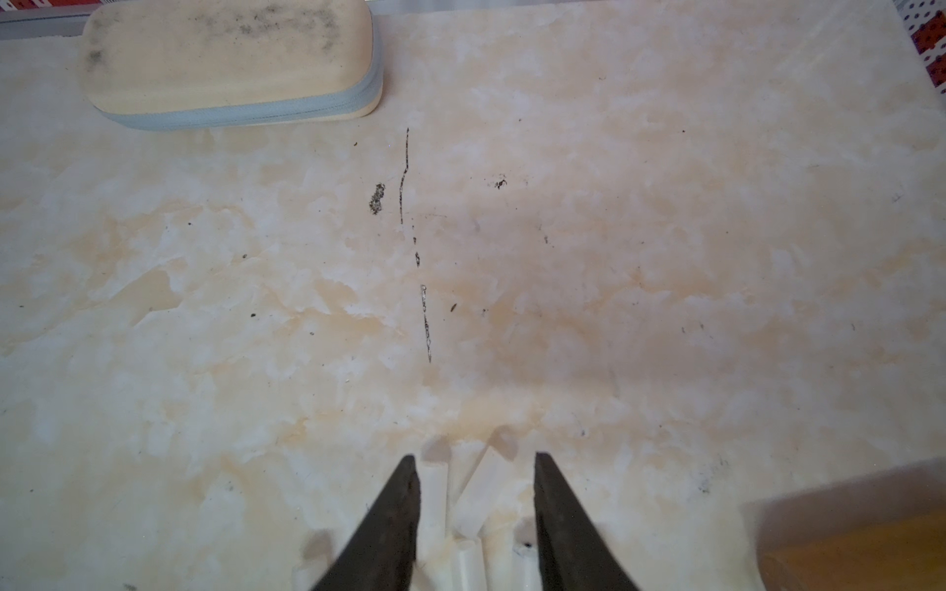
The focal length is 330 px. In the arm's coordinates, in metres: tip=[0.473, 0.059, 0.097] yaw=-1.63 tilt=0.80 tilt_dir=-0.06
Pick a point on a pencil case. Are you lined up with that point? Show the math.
Pencil case: pixel (230, 55)
Going straight down, the gripper lands at: (478, 450)
Error right in the image: about -0.144 m
Error up in the image: about 0.196 m
Image right, in the arm's axes = (cos(yaw), sin(yaw)) = (cos(-1.63), sin(-1.63)) = (-0.059, -0.998)
Image up, in the arm's axes = (-sin(yaw), cos(yaw)) = (0.998, -0.059)
Move = error right * image right + error up * image up = -0.144 * (-0.059, -0.998) + 0.196 * (0.998, -0.059) = (0.204, 0.132) m
Goal = tip + move = (0.473, 0.059) + (0.204, 0.132) = (0.677, 0.191) m
Distance to move = sqrt(0.204^2 + 0.132^2) = 0.243 m
Lined up (within 0.02 m)? 0.243 >= 0.02, so no
